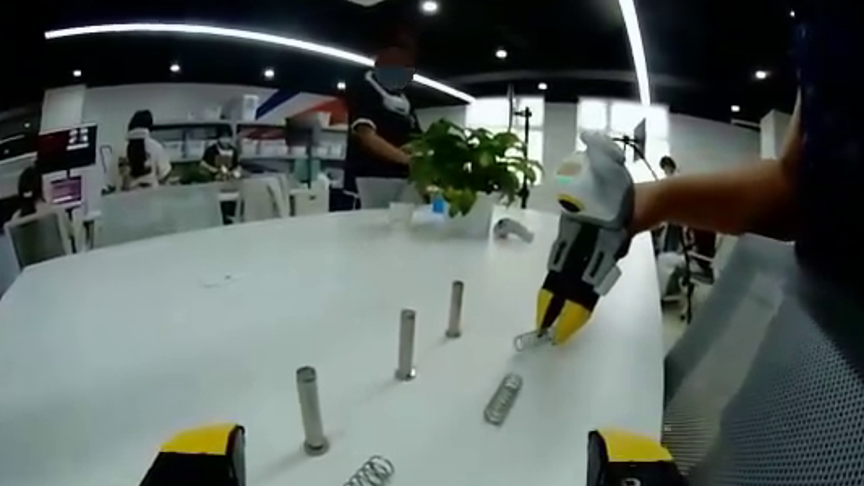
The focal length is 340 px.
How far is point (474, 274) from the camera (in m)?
0.592
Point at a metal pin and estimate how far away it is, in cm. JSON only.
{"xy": [318, 446], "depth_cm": 18.4}
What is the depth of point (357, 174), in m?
1.600
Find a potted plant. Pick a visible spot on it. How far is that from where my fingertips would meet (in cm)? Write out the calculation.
Where the fingertips would meet: at (436, 435), depth ≈ 11.6 cm
Potted plant: at (480, 167), depth ≈ 85.0 cm
Forward = object depth − fingertip depth = 85.0 − 11.6 = 73.4 cm
Right of the fingertips ≈ 13.6 cm
Down from the fingertips ≈ -33.7 cm
Straight-line distance = √(forward² + right² + down²) = √(73.4² + 13.6² + (-33.7)²) = 81.9 cm
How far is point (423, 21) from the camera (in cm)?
319.1
